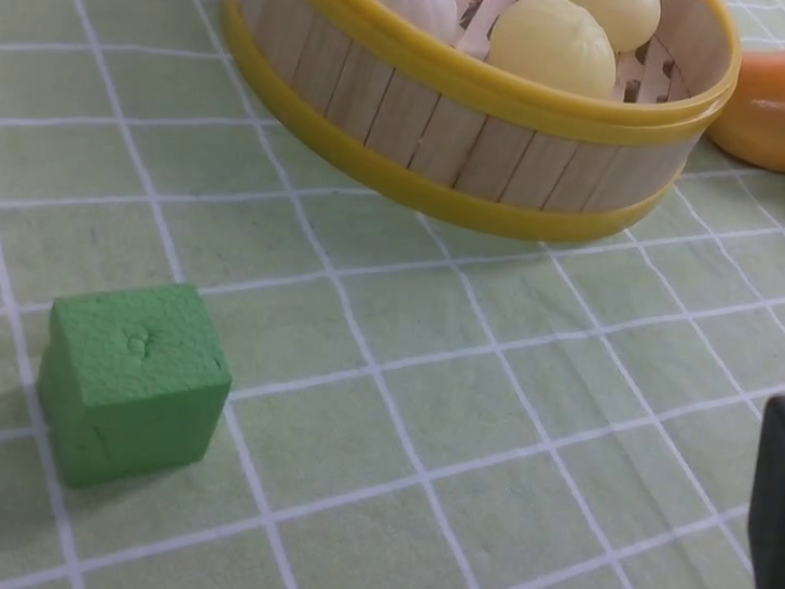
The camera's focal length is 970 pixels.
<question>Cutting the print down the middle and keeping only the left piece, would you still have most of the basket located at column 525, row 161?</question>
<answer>No.</answer>
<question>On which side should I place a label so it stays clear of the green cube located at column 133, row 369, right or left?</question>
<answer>Right.</answer>
